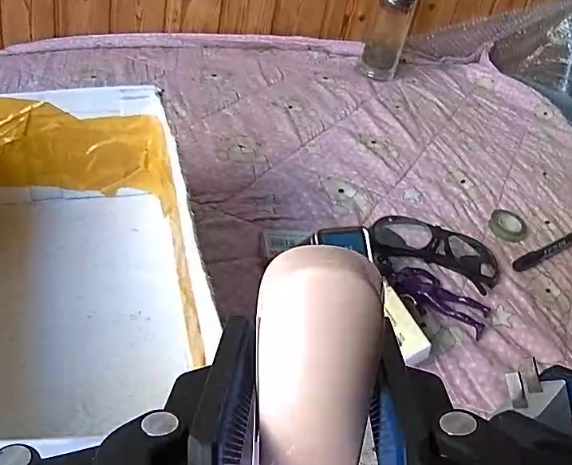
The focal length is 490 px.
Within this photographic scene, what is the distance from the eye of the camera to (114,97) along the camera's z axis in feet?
1.30

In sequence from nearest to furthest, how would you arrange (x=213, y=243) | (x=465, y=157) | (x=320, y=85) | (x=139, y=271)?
1. (x=139, y=271)
2. (x=213, y=243)
3. (x=465, y=157)
4. (x=320, y=85)

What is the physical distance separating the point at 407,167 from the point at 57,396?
47.3cm

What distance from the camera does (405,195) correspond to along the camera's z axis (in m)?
0.56

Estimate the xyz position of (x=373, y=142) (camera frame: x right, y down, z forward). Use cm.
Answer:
(11.5, -11.8, 63.1)

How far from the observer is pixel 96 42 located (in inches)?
27.67

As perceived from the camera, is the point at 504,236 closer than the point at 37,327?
No

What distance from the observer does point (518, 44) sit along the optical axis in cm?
93.5

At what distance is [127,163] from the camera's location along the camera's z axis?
17.63 inches

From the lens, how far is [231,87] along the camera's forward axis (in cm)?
67.7

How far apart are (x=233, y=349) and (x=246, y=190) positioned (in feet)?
1.38

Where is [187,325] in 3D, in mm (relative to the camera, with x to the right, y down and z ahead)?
(-78, 74, 376)

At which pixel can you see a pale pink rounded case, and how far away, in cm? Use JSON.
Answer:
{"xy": [317, 366], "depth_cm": 9.1}

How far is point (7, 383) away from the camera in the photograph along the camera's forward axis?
307 millimetres

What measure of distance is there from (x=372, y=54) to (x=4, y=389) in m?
0.73

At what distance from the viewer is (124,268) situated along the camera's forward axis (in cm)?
40.8

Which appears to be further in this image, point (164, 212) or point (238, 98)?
point (238, 98)

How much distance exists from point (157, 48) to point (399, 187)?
0.46m
